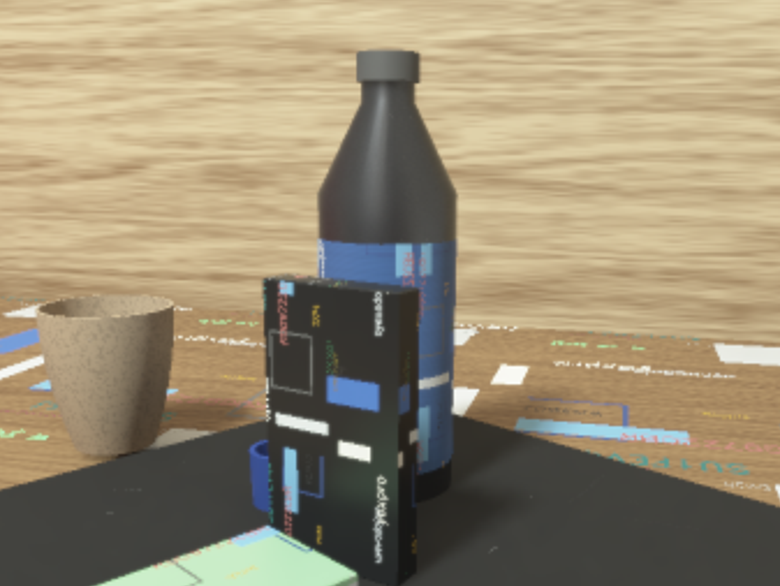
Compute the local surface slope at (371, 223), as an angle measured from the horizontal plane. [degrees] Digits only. 90
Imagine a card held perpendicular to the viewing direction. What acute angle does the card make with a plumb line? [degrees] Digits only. 9
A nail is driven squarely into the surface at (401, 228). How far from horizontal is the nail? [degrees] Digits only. 0
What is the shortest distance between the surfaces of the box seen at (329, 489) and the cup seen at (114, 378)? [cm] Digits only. 13.7
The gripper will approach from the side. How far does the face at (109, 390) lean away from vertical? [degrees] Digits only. 10
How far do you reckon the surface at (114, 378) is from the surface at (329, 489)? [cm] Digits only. 17.8
